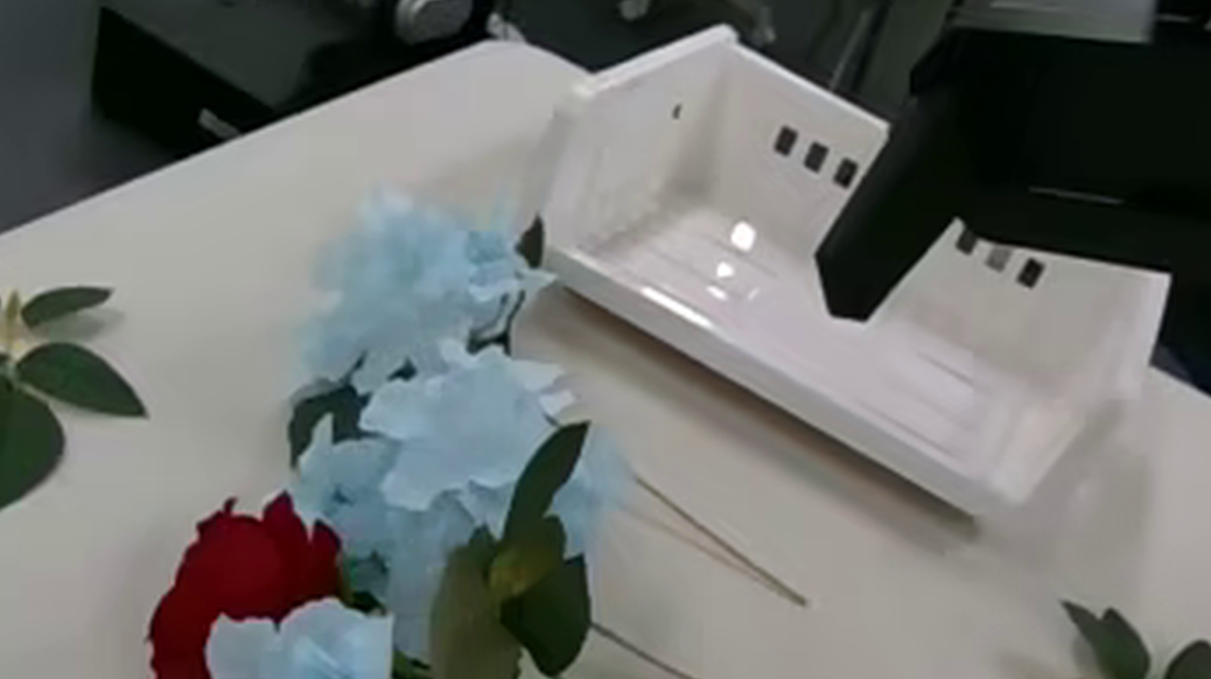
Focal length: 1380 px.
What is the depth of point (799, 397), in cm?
78.5
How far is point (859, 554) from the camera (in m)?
0.745
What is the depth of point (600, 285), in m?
0.804
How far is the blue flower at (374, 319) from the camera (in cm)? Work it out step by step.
Real size ≈ 10.7 cm
Opposite edges: (315, 375), (476, 224)
Size in pixels = √((476 - 315)² + (375 - 224)²) = 221 px
Distance = focal length × real size / size in pixels = 1380 × 10.7 / 221 = 66.8 cm
